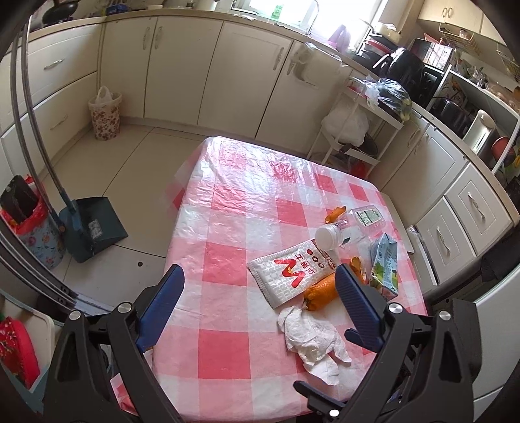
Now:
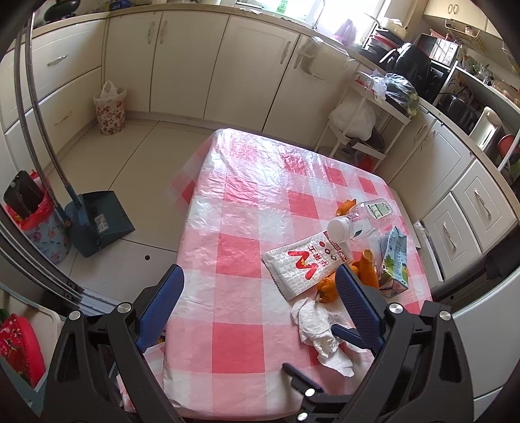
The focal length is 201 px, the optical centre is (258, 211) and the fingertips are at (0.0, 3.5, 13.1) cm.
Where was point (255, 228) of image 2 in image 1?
[242, 237]
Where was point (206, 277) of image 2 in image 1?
[192, 285]
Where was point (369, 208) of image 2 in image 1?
[358, 215]
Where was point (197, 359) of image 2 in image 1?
[184, 366]
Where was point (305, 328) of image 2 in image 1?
[291, 336]
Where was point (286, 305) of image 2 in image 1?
[273, 313]
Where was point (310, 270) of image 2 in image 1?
[297, 278]
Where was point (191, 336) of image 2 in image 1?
[178, 343]
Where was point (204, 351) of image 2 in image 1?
[191, 358]
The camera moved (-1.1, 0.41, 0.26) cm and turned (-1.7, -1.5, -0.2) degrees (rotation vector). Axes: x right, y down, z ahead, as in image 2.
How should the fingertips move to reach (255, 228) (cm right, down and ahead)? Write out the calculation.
In image 1: (242, 237)
Lens distortion: small
Corrected for the turn = (242, 237) rotated by (1.7, 1.5, 0.2) degrees = (247, 231)
Disparity in x = 247 − 255 = -8 px, too small to triangulate
Depth ≈ 28.2 cm
Right of the camera = (x − centre x) × depth / focal length = (255 − 258) × 28.2 / 201 = -0.4 cm
Down from the camera = (y − centre y) × depth / focal length = (228 − 211) × 28.2 / 201 = 2.4 cm
Offset = (right, down, depth) − fingertips = (-0.4, 2.4, 28.2) − (0.0, 3.5, 13.1) = (-0.4, -1.1, 15.1) cm
Between the fingers? no
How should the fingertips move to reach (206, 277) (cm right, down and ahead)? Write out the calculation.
In image 1: (192, 285)
Lens distortion: small
Corrected for the turn = (192, 285) rotated by (1.7, 1.5, 0.2) degrees = (198, 278)
Disparity in x = 198 − 206 = -8 px, too small to triangulate
Depth ≈ 21.3 cm
Right of the camera ≈ -5.9 cm
Down from the camera ≈ 7.4 cm
Offset = (right, down, depth) − fingertips = (-5.9, 7.4, 21.3) − (0.0, 3.5, 13.1) = (-5.9, 3.9, 8.2) cm
Between the fingers? no
